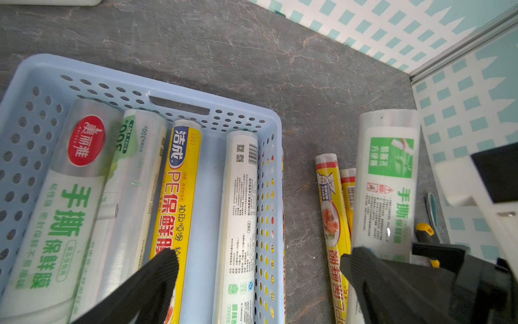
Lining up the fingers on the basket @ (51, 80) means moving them 20.2 centimeters to the left and 7.1 centimeters up.
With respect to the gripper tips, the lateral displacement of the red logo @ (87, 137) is 18.1 centimeters to the left.
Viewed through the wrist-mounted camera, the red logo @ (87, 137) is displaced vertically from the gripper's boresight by 2.0 centimeters up.
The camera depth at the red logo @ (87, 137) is 18.8 centimeters.
